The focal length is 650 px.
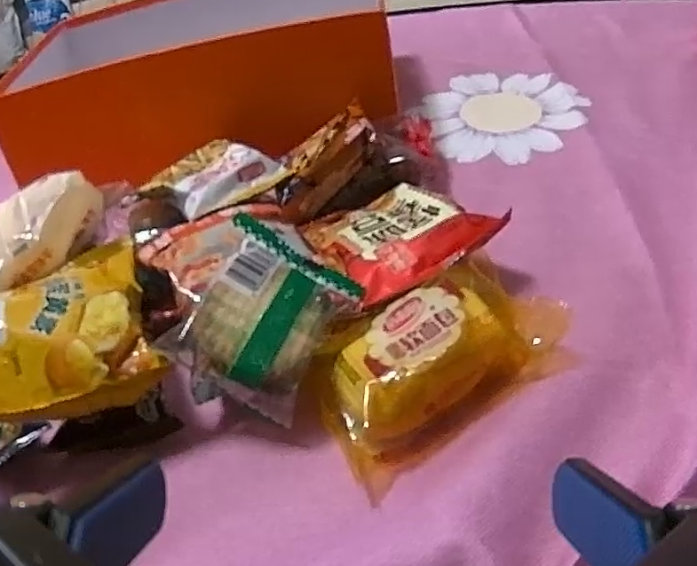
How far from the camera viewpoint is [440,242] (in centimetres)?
30.3

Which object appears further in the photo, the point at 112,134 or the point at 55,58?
the point at 55,58

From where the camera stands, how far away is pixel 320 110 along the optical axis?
1.358 feet

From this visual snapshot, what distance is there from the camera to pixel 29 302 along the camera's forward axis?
258 mm

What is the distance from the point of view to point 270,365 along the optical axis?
0.26m

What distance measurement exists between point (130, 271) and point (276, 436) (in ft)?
0.36

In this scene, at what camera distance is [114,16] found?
520 millimetres

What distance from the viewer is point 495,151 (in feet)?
1.38

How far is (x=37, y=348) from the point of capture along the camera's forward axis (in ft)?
0.81

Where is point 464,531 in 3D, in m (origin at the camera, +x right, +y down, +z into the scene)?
(0.041, 0.089, 0.223)

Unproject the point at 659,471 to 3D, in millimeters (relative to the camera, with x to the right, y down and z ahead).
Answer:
(121, 73, 232)

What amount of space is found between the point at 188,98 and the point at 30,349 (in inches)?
8.49

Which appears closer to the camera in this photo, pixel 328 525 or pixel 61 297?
pixel 328 525

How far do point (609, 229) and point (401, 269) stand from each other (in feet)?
0.43

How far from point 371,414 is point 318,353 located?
0.142 ft

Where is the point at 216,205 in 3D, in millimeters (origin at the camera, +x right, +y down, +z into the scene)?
(-70, -41, 346)

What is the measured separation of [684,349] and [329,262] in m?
0.17

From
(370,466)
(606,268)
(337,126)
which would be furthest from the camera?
(337,126)

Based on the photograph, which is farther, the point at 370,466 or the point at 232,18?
the point at 232,18

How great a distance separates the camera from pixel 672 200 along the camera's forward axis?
0.35 m

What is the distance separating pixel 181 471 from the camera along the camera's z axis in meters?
0.27

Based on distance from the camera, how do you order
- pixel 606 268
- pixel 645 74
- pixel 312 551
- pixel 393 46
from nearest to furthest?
pixel 312 551 < pixel 606 268 < pixel 645 74 < pixel 393 46

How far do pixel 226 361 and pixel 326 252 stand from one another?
3.70 inches
